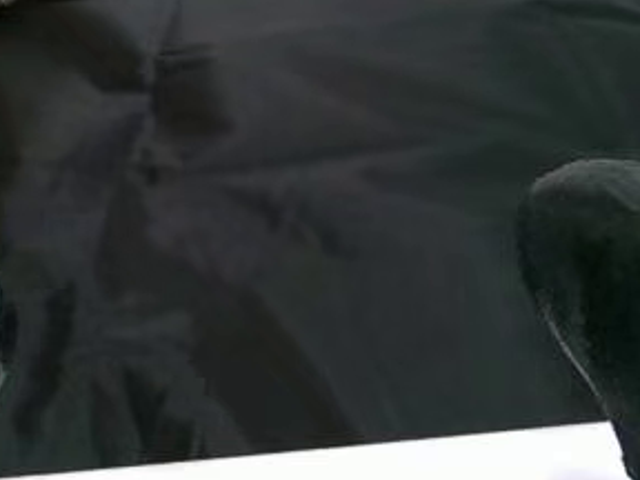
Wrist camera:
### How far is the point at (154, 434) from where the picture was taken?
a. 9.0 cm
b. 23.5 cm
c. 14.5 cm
b.

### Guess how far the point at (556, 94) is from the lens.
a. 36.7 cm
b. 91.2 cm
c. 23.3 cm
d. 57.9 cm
a.

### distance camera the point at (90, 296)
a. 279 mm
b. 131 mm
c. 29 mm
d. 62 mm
a.

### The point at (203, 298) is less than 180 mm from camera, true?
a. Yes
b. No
b.

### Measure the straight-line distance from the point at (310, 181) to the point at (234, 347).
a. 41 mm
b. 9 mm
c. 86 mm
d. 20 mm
c.

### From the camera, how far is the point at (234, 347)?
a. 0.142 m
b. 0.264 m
b.

